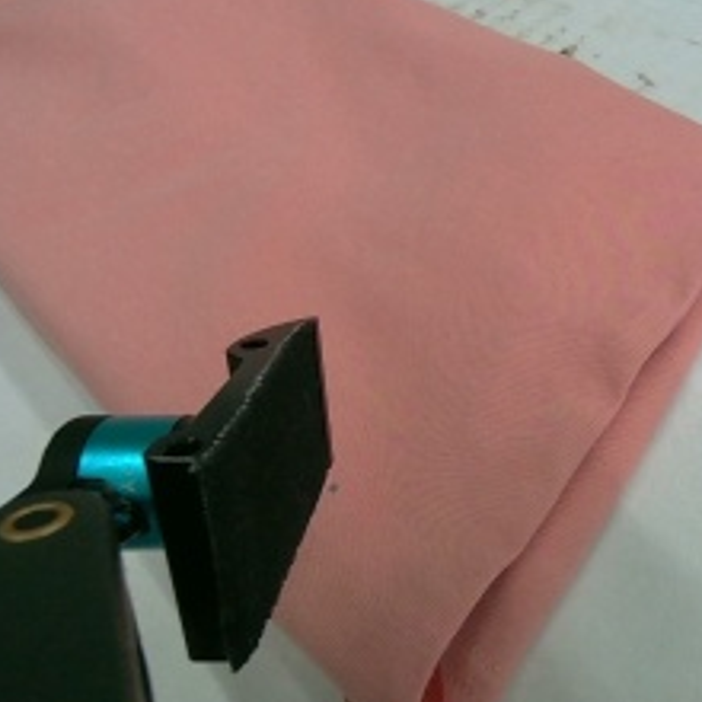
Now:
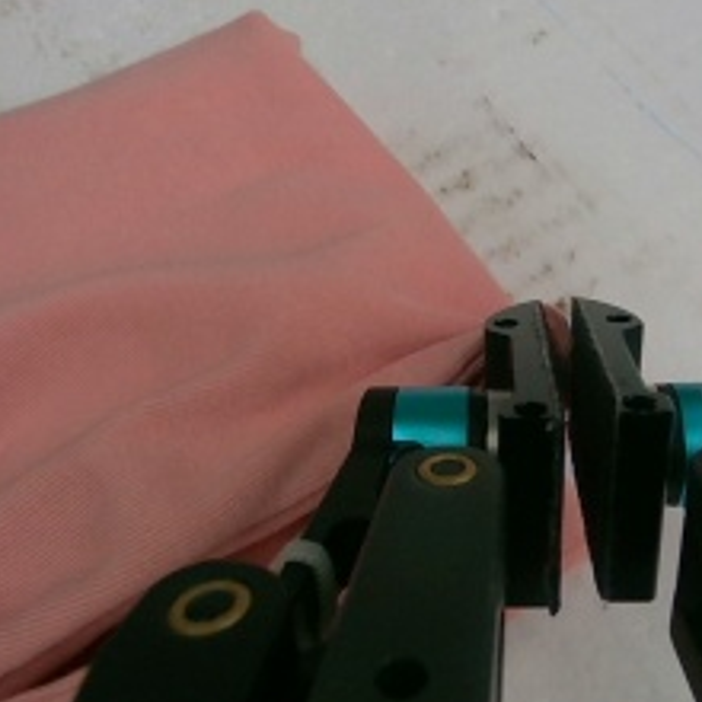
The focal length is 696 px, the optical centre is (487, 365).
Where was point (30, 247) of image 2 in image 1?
[207, 86]
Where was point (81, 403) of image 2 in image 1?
[272, 140]
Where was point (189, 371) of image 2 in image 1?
[338, 112]
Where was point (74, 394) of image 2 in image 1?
[266, 137]
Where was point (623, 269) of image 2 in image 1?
[599, 28]
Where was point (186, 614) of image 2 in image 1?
on the gripper
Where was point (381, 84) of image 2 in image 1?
out of view
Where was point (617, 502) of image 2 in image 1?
on the gripper
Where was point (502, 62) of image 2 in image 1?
out of view
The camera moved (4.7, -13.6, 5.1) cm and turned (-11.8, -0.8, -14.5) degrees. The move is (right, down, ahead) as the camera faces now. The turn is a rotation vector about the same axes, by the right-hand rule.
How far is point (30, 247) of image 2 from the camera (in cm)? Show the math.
Same point in image 1: (207, 86)
Lens distortion: small
With the camera's turn undone = (207, 86) rotated by (11.8, 0.8, 14.5) degrees = (291, -166)
Disparity in y = -166 − 247 = -413 px
Pixels from centre = -166 − 365 = -531 px
Depth = (focal length × move down − pixels from centre × move ahead) / disparity = (696 × (-13.6) − (-531) × 5.1) / (-413) = (-9465.6 − (-2708.1)) / (-413) = -6757.5 / (-413) = 16.4 cm
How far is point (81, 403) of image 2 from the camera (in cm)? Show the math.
Same point in image 1: (272, 140)
Lens distortion: small
With the camera's turn undone = (272, 140) rotated by (11.8, 0.8, 14.5) degrees = (349, -82)
Disparity in y = -82 − 403 = -485 px
Pixels from centre = -82 − 365 = -447 px
Depth = (focal length × move down − pixels from centre × move ahead) / disparity = (696 × (-13.6) − (-447) × 5.1) / (-485) = (-9465.6 − (-2279.7)) / (-485) = -7185.9 / (-485) = 14.8 cm
